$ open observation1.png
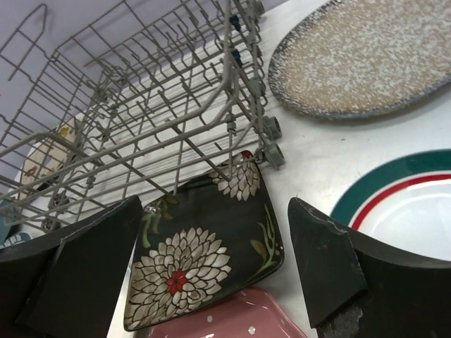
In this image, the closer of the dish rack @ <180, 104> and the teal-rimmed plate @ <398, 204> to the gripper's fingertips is the teal-rimmed plate.
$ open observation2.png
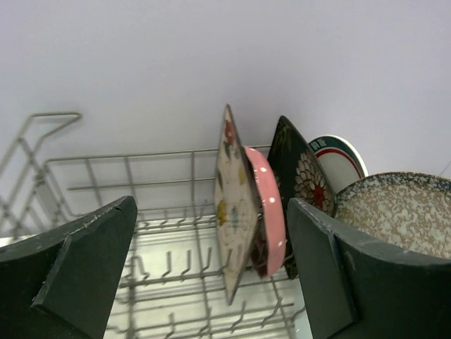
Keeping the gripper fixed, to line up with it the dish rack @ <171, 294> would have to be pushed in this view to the right.
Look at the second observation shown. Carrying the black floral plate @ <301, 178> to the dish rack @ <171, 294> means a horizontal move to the left in the frame.
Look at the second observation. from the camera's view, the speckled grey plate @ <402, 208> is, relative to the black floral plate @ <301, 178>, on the right.
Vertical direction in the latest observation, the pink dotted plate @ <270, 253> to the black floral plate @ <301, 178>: up.
